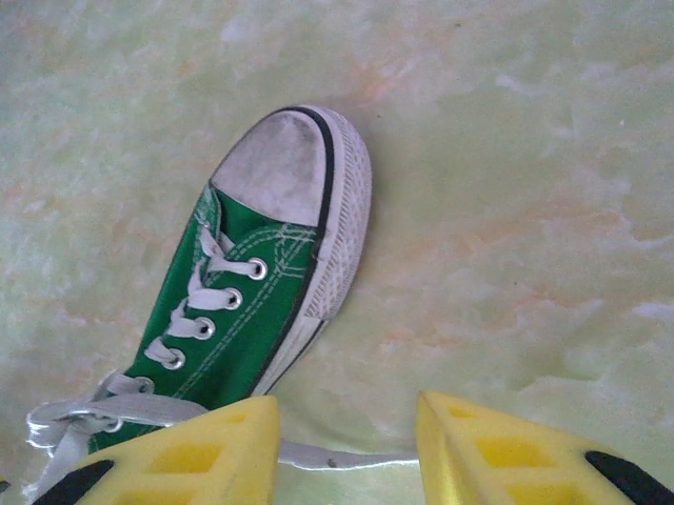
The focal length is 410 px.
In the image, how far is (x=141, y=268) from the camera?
10.24 inches

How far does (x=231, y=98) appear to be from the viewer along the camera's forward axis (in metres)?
0.256

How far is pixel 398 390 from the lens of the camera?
17.4cm

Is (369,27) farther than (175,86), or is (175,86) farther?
(175,86)

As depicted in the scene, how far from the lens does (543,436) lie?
6.9 cm

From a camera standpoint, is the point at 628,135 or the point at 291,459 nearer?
the point at 628,135

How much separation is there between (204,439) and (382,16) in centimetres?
22.1

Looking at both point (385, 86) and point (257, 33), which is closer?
point (385, 86)

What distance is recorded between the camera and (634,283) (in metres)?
0.145

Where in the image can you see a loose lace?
(337, 459)

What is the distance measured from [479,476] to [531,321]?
113 millimetres

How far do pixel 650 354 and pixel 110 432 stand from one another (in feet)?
0.663

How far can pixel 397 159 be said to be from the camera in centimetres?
19.7

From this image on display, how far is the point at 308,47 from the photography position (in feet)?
0.775

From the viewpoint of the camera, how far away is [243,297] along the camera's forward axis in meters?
0.174

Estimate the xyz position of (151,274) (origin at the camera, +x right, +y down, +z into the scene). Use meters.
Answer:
(-0.118, 0.013, 0.255)

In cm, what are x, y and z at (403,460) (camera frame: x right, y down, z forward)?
(2.6, 8.5, 16.7)

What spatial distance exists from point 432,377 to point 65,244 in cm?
28.2
